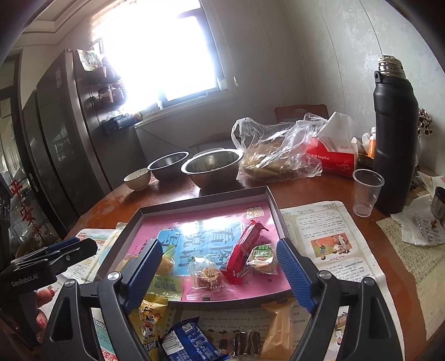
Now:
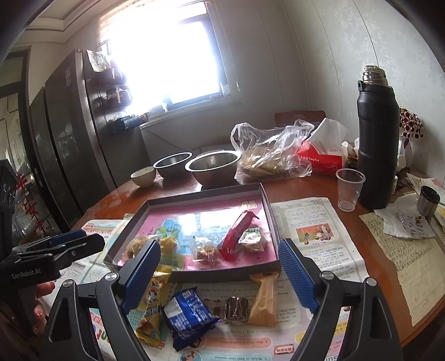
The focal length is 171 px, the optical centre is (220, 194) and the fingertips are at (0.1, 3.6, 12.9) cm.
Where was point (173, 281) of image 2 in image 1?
[172, 308]
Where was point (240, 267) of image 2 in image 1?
[250, 297]
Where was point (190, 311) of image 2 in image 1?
[193, 347]
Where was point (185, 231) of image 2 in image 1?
[182, 246]
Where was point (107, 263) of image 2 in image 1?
[100, 278]
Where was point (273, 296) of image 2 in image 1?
[289, 329]
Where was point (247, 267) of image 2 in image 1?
[258, 297]
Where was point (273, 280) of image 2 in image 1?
[290, 310]
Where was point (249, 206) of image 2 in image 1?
[255, 214]
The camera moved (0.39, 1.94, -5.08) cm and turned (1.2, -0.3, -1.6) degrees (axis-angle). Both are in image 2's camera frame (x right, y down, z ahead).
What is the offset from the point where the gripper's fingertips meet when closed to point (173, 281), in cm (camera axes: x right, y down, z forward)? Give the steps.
In image 1: (172, 308)
Lens distortion: too large to triangulate
Depth ~ 23.0 cm
Right of the camera ~ -7.1 cm
Down from the camera ~ 13.3 cm
Offset = (right, down, depth) - fingertips = (-7.1, 13.3, 23.0) - (0.1, 3.6, 12.9) = (-7.2, 9.7, 10.1) cm
Between the fingers? no
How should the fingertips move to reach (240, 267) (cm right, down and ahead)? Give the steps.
In image 1: (250, 297)
Lens distortion: too large to triangulate
Depth ~ 19.8 cm
Right of the camera ~ 2.5 cm
Down from the camera ~ 9.1 cm
Offset = (right, down, depth) - fingertips = (2.5, 9.1, 19.8) - (0.1, 3.6, 12.9) = (2.4, 5.5, 6.9) cm
Between the fingers? no
